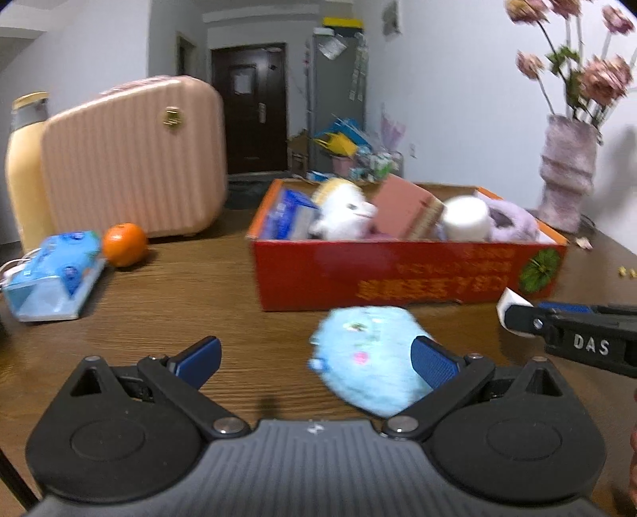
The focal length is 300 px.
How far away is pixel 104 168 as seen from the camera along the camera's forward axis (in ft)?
1.083

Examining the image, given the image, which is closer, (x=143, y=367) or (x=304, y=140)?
(x=143, y=367)

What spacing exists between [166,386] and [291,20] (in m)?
4.960

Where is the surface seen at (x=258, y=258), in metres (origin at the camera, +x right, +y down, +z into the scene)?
(-0.047, -0.006, 0.235)

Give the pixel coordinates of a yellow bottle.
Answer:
[24,167]

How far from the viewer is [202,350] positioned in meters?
0.117

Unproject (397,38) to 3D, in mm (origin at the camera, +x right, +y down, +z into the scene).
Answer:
(577, -1630, 1615)

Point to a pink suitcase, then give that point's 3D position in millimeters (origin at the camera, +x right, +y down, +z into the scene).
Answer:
(131, 159), at (-255, -147, 334)

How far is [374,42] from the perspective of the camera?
2.059m

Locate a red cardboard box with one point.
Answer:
(398,274)

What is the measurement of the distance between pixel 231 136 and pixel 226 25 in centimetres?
187.8

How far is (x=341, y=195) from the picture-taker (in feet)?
0.965

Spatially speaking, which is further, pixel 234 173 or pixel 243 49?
pixel 234 173

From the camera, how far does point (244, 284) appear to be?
1.012 ft

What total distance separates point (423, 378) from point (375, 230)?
21.9cm

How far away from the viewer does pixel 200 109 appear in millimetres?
330

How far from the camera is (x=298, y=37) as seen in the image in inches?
138.38

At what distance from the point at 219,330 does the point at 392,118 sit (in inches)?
86.99

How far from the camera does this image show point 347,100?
2.604 meters

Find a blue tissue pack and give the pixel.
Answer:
[54,274]

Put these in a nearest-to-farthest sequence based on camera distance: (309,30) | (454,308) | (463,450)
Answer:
1. (463,450)
2. (454,308)
3. (309,30)

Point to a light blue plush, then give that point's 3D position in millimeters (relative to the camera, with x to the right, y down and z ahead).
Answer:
(370, 358), at (32, 54, 167)
